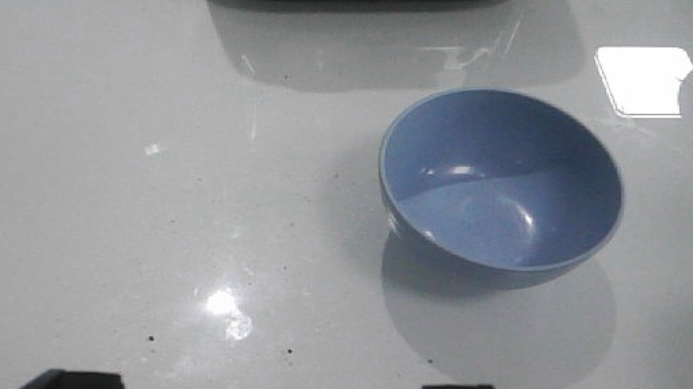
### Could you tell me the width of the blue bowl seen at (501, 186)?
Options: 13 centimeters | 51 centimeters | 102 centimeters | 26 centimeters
13 centimeters

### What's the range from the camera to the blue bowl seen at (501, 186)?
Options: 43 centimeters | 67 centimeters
43 centimeters

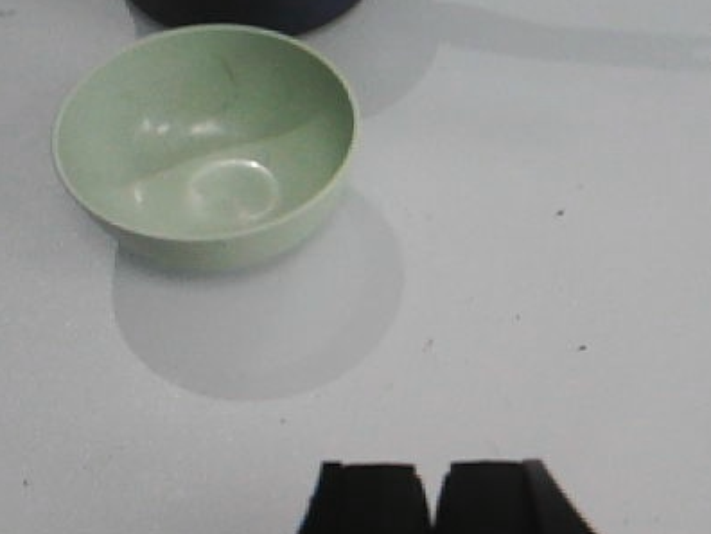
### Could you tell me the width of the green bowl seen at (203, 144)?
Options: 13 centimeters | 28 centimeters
13 centimeters

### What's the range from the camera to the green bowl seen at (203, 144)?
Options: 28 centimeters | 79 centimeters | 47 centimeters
47 centimeters

